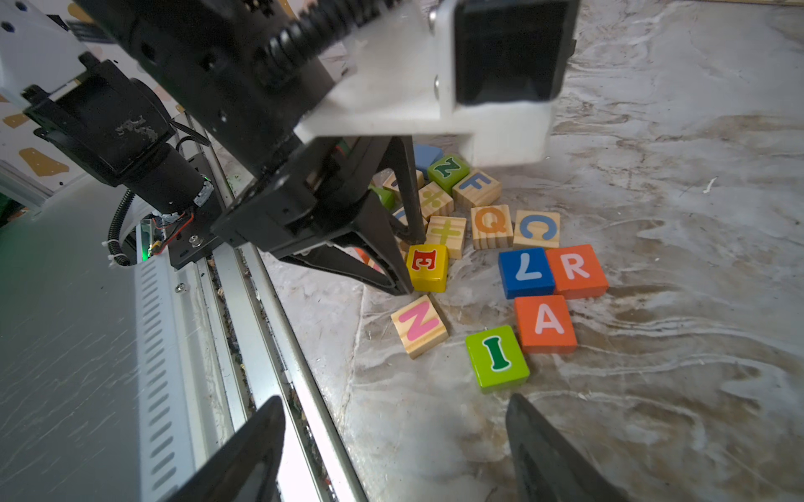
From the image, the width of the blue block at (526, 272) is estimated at 3.2 cm.
